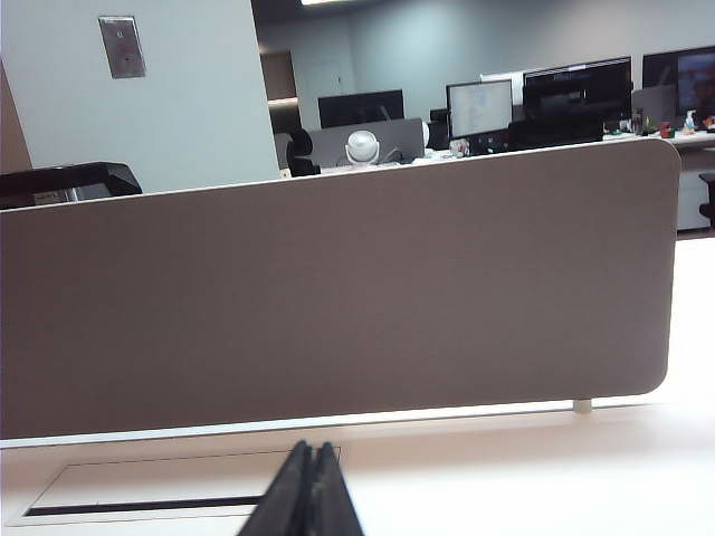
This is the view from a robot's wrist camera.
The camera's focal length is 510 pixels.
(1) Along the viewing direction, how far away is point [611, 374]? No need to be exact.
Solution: 64 cm
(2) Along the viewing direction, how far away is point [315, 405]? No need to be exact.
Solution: 68 cm
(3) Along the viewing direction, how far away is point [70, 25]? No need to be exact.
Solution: 228 cm
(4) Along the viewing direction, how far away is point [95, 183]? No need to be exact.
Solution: 109 cm
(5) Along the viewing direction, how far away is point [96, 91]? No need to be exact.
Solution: 238 cm
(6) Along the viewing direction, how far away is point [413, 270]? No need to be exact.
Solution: 60 cm
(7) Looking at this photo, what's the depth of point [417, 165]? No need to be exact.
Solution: 56 cm
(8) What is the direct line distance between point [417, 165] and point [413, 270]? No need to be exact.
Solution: 12 cm
